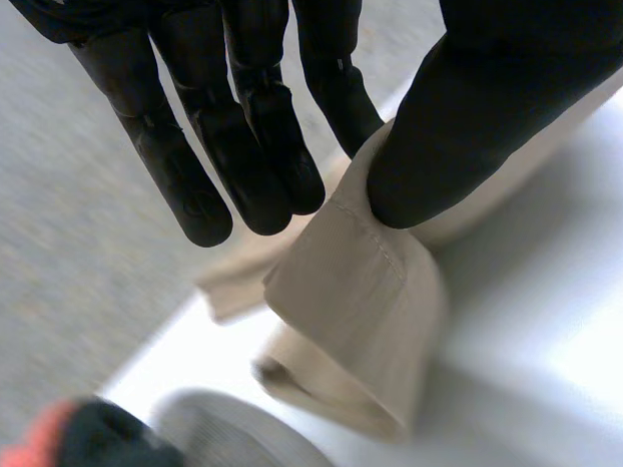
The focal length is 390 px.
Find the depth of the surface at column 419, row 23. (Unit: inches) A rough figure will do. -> Around 33 inches
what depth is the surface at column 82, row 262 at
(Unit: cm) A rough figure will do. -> Around 57 centimeters
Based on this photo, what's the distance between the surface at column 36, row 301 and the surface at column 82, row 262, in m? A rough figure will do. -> Around 0.08 meters
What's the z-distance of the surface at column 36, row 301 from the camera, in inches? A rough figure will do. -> Around 21 inches
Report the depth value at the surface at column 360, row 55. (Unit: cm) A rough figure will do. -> Around 77 centimeters
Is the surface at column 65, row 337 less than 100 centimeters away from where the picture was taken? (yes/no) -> Yes
